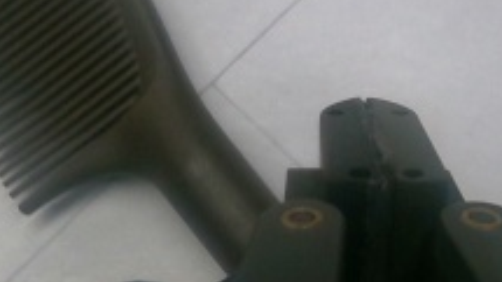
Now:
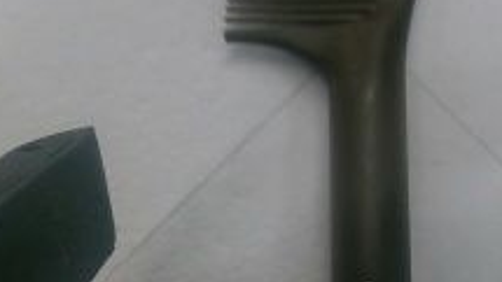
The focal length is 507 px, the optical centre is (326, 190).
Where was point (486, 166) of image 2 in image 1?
hidden
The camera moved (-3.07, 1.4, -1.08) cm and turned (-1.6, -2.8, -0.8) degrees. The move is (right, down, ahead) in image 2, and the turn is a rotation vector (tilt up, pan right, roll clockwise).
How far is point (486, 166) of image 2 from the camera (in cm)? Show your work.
Same point in image 1: hidden, so can't triangulate
Depth ≈ 13.1 cm
